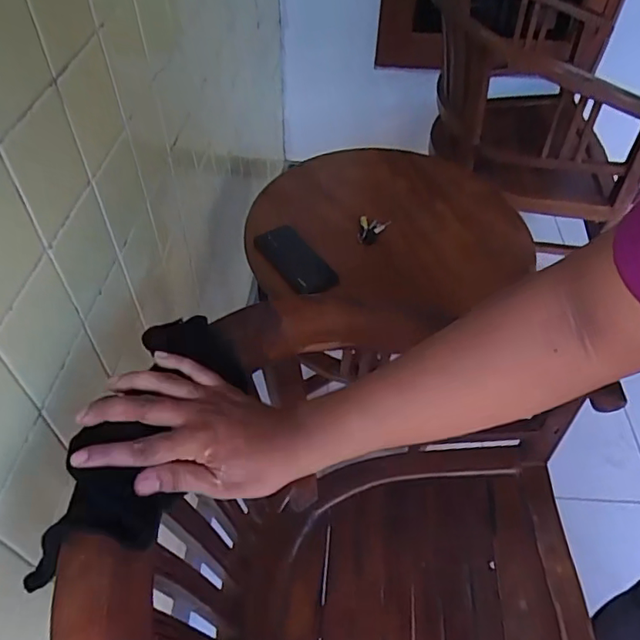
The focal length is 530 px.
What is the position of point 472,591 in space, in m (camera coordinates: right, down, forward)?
(0.216, 0.384, 0.757)

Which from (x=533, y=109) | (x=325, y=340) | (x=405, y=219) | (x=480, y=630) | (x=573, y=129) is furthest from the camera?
(x=533, y=109)

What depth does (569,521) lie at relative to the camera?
4.117 feet

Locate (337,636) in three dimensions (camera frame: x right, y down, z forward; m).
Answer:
(0.023, 0.429, 0.723)

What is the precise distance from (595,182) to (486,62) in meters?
0.374

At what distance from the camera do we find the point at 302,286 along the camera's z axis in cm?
85.5

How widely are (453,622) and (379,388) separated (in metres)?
0.482

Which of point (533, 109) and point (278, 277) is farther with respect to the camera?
point (533, 109)

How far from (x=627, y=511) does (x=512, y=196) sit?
2.575ft

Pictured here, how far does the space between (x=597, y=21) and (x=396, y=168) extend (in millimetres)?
848

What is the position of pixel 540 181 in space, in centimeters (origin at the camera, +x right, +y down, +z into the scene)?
(51.2, -32.2, 124.2)

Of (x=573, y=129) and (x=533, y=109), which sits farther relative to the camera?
(x=533, y=109)

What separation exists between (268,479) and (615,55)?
5.267 ft

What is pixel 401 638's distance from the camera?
72.0 centimetres

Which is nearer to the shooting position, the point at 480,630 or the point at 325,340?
the point at 325,340

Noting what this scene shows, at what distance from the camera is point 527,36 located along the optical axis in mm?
1473

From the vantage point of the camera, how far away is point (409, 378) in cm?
42.9

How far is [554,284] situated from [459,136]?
1.144 m

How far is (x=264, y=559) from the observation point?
769 millimetres

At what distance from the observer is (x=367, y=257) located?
892mm

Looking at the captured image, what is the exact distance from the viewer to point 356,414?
1.437 ft

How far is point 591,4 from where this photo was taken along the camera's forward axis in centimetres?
137.5

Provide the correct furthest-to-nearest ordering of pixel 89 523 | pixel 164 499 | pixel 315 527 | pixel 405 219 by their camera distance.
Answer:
pixel 405 219
pixel 315 527
pixel 164 499
pixel 89 523
